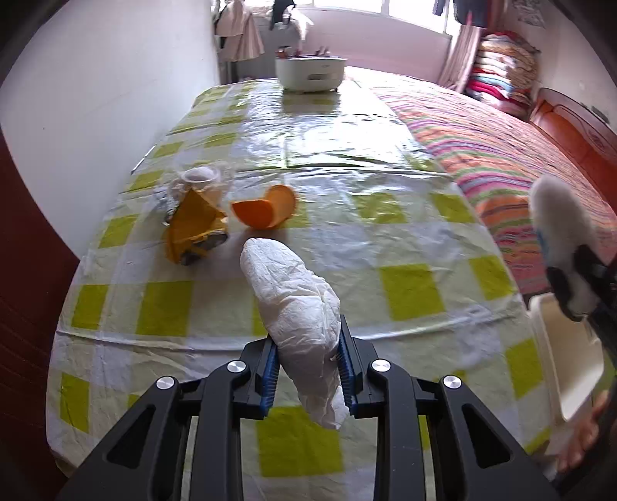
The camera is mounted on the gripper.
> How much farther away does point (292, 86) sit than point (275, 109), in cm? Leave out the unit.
7.7
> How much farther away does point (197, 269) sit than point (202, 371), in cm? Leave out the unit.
5.4
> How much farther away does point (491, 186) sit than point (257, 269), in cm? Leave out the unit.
20.9
